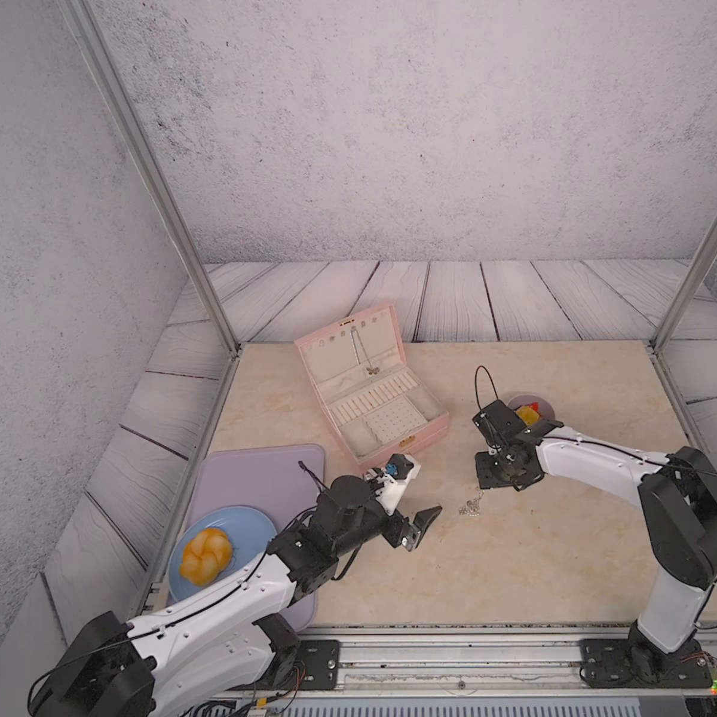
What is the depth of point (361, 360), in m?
1.023
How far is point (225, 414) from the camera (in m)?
1.093
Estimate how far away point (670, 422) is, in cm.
107.0
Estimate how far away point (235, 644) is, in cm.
59.7
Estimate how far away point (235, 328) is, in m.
1.235
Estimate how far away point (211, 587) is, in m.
0.520
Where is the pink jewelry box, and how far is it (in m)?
(374, 407), 1.018 m
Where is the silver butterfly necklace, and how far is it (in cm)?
(354, 332), 97.8 cm
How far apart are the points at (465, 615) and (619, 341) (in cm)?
84.6
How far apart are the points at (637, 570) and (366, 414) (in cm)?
61.7
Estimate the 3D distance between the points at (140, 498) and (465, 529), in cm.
63.4
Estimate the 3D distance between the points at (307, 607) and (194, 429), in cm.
53.3
